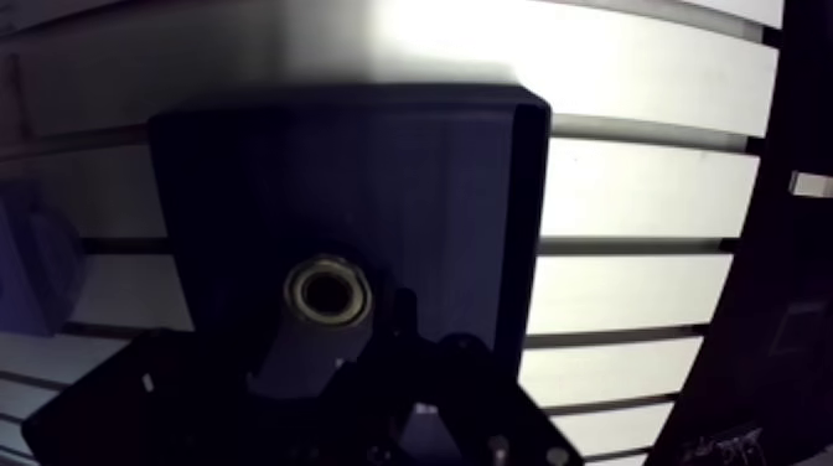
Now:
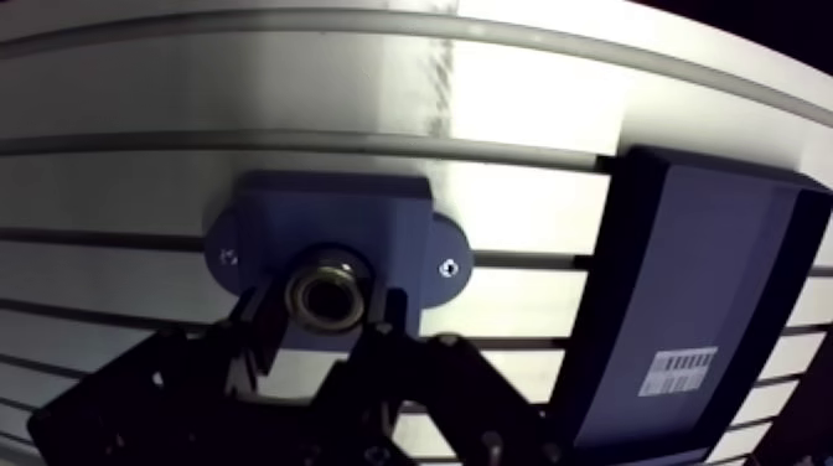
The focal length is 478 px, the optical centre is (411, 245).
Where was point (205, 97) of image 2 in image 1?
out of view
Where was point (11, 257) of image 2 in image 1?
out of view
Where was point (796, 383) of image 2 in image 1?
[671, 406]
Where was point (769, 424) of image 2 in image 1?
[642, 457]
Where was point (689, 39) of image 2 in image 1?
out of view
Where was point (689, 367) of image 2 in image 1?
hidden
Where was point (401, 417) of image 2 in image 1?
hidden
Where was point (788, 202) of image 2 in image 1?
[498, 135]
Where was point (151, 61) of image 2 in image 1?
out of view
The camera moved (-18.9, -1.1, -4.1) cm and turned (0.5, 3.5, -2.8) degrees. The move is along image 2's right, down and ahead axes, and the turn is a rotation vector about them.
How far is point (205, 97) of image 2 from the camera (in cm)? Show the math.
Match in image 1: out of view, so can't triangulate
Depth by eye: about 17.4 cm
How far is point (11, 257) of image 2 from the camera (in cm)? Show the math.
Match in image 1: out of view, so can't triangulate
Depth by eye: about 20.1 cm
